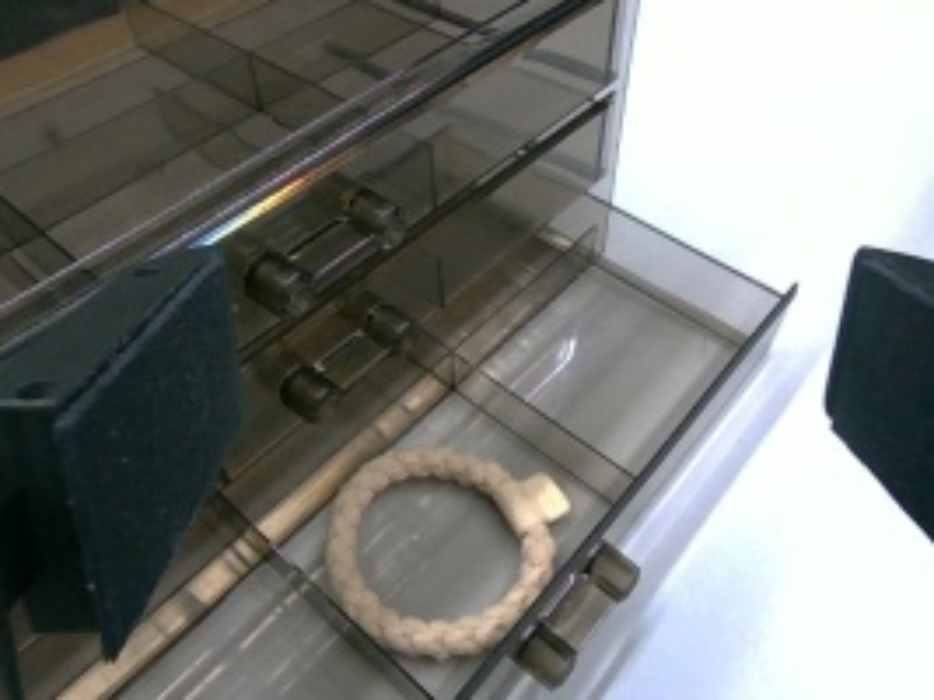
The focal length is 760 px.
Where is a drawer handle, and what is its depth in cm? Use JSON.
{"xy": [606, 582], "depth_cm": 17.5}
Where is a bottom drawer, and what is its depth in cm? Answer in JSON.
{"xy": [554, 369], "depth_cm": 23.8}
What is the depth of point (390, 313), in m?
0.183
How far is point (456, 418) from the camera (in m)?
0.225
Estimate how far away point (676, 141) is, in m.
0.327
